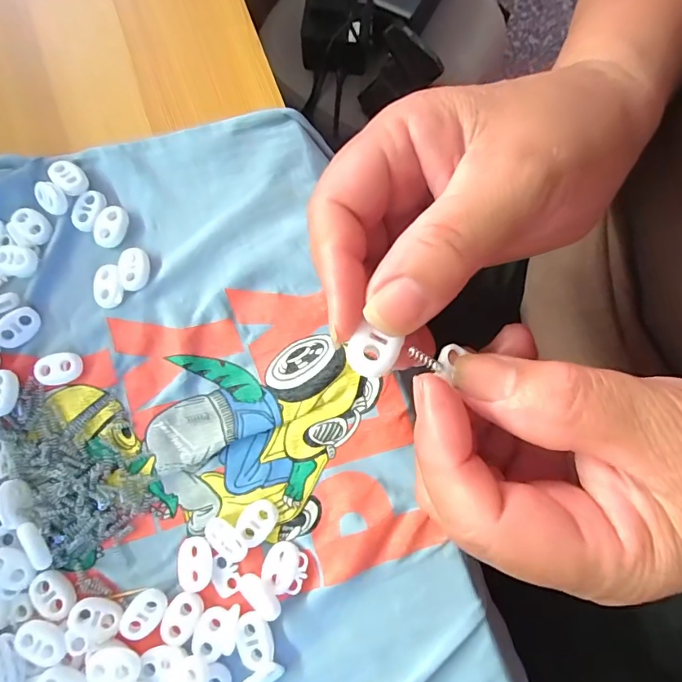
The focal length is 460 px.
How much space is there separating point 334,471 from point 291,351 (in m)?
0.06

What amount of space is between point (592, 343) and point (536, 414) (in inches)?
5.75

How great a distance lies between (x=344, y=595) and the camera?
206 mm

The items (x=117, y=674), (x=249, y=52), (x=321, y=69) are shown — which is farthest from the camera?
(x=321, y=69)

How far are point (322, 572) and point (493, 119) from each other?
0.19 meters

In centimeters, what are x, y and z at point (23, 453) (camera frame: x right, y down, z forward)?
(-15.1, 5.4, 22.0)

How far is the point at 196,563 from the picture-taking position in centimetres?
20.8

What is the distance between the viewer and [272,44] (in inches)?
21.28

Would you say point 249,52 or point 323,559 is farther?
point 249,52

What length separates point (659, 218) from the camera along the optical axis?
0.20 metres

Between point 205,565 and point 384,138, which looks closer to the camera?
point 384,138

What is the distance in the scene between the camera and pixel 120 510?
0.22 metres

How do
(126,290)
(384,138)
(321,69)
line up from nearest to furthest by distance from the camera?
(384,138)
(126,290)
(321,69)

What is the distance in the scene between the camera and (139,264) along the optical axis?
0.24m

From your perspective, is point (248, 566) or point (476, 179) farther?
point (248, 566)

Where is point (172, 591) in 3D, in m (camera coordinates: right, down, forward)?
(-0.077, 0.115, 0.212)

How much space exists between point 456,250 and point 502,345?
0.04m

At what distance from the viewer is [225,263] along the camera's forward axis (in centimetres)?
23.8

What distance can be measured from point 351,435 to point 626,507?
12.3cm

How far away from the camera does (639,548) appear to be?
0.370ft

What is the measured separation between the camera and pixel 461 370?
13.6 cm

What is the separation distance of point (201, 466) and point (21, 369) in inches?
4.10

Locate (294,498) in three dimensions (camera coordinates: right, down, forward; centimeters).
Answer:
(-2.2, 7.3, 21.5)
